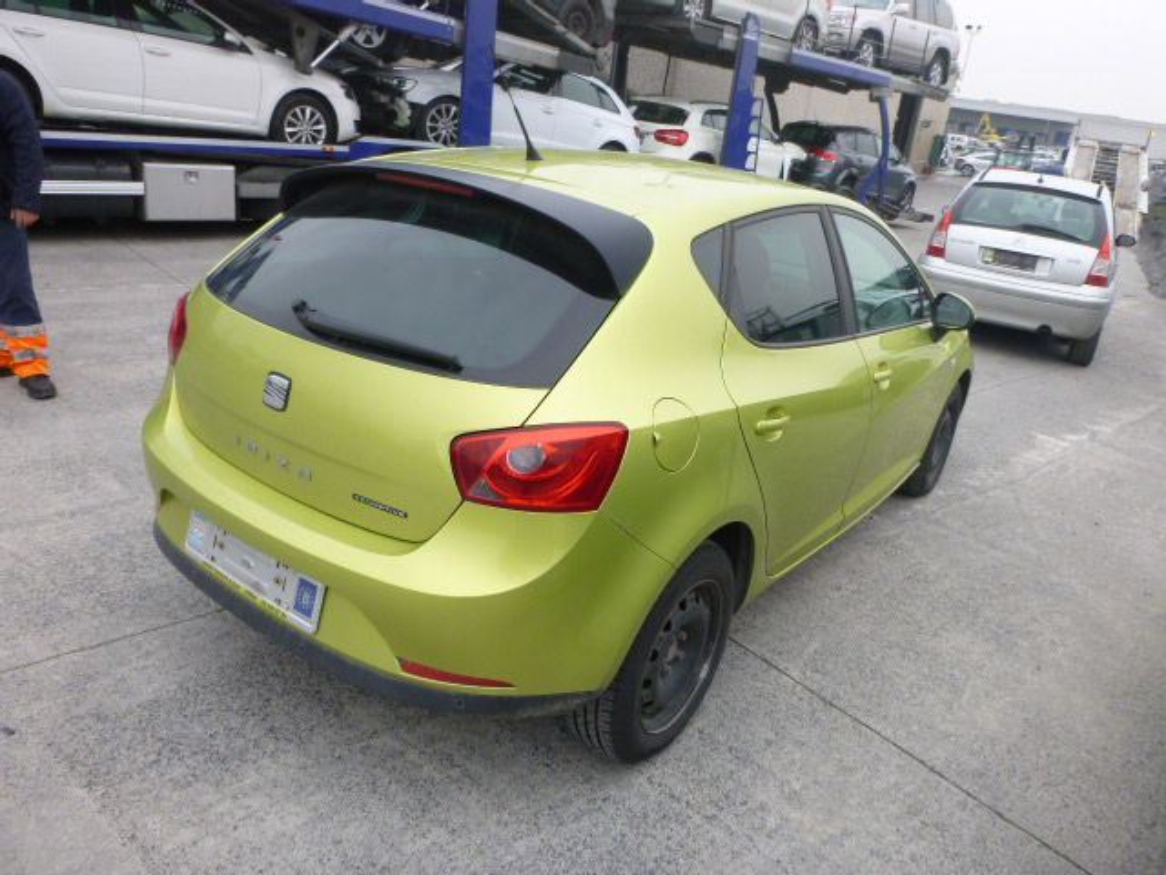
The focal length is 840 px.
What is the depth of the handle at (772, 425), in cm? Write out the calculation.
Edges: (754, 431), (789, 422)
Physical span ~ 9.5 cm
Apparent span = sqrt((789 - 754)**2 + (431 - 422)**2) = 36 px
Distance = focal length * physical span / apparent span = 840 * 9.5 / 36 = 221.7 cm
